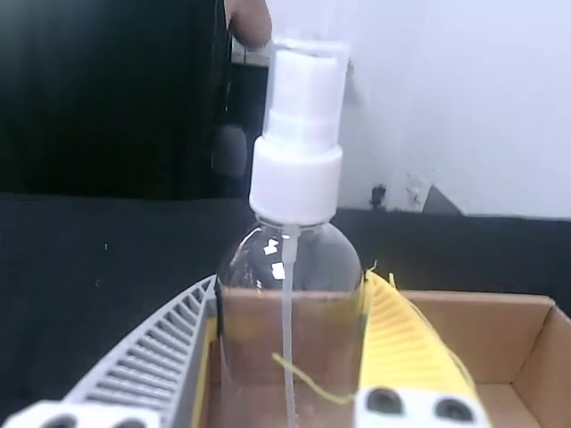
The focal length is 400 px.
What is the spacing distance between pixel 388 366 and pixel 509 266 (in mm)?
282

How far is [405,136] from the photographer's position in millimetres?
1413

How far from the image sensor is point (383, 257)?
312 millimetres

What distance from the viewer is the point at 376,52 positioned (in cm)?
137.4

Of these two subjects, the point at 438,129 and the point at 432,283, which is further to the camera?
the point at 438,129

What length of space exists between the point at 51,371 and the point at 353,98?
1404mm

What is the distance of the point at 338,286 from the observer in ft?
0.36

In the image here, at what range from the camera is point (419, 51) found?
4.254 feet

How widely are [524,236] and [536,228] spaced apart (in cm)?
2.8

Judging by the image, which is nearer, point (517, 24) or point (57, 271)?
point (57, 271)

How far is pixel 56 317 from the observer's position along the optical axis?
0.23 m

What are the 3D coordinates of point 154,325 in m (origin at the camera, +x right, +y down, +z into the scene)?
(-0.029, 0.028, 0.098)

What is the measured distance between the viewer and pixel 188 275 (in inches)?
10.69

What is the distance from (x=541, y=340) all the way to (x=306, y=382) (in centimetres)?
12.9

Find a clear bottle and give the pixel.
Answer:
(290,268)

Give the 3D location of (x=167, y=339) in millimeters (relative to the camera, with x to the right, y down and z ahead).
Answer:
(-25, 30, 94)

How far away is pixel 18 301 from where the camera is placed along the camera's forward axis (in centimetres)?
23.4

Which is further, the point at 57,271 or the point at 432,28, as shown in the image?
the point at 432,28
